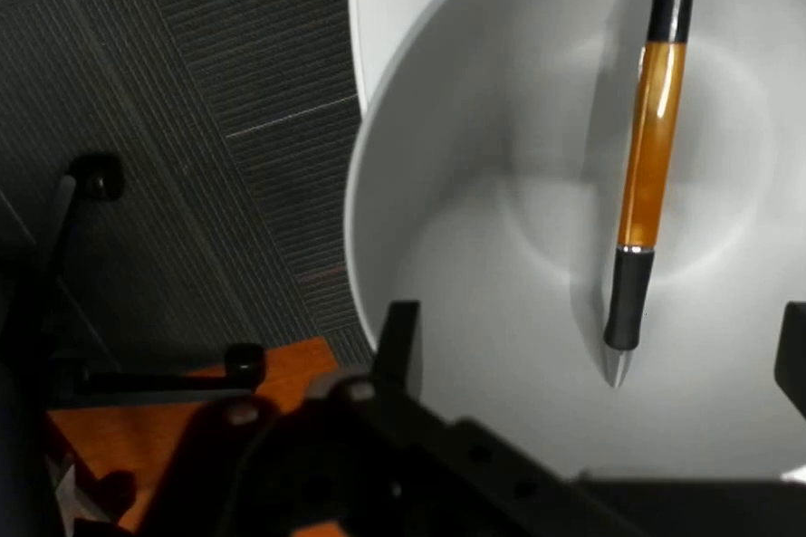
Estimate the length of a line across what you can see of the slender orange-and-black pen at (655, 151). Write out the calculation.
Real size ≈ 1.3 cm
Edges: (628, 148), (671, 153)
Apparent size = √((671 - 628)² + (153 - 148)²) = 43 px
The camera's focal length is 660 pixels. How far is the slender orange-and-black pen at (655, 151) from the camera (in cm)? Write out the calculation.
Depth = focal length · real size / apparent size = 660 · 1.3 / 43 = 20.0 cm
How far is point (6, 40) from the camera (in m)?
0.921
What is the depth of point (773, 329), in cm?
22.6
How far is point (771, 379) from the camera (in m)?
0.220
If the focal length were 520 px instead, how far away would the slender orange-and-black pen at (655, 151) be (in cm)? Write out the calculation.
Depth = focal length · real size / apparent size = 520 · 1.3 / 43 = 15.7 cm
